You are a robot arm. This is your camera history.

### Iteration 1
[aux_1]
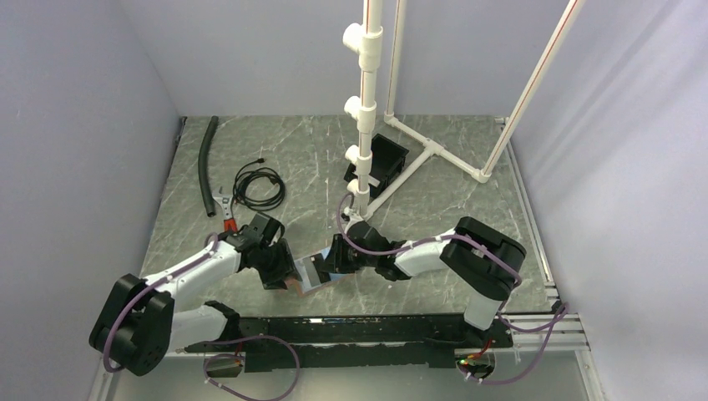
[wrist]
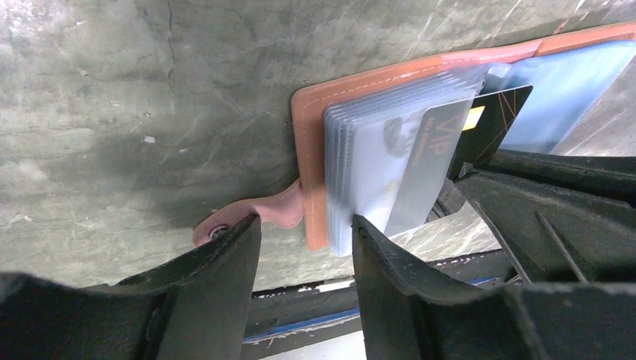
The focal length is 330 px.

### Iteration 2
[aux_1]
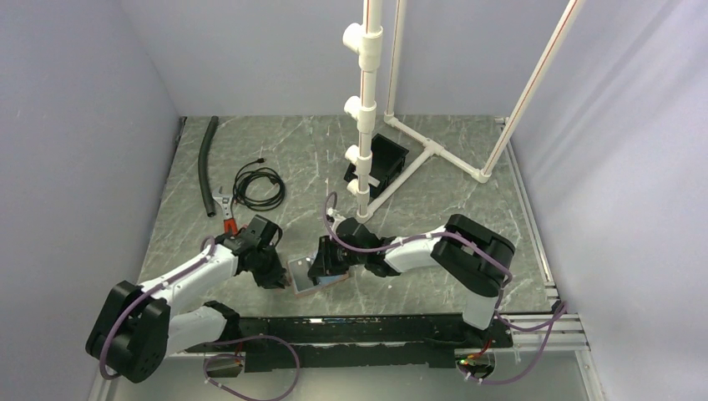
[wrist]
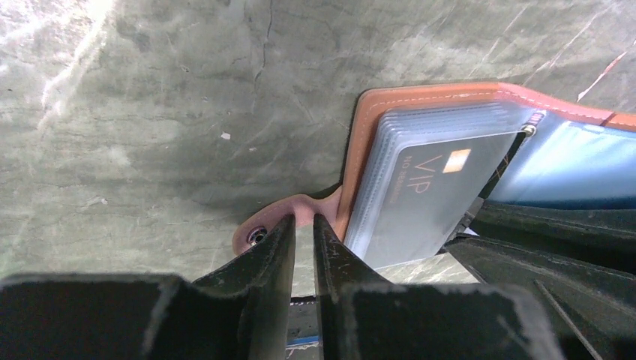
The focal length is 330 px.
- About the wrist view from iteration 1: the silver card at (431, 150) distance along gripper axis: 0.5 inches
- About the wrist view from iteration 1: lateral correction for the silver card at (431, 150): right: 2.1 inches
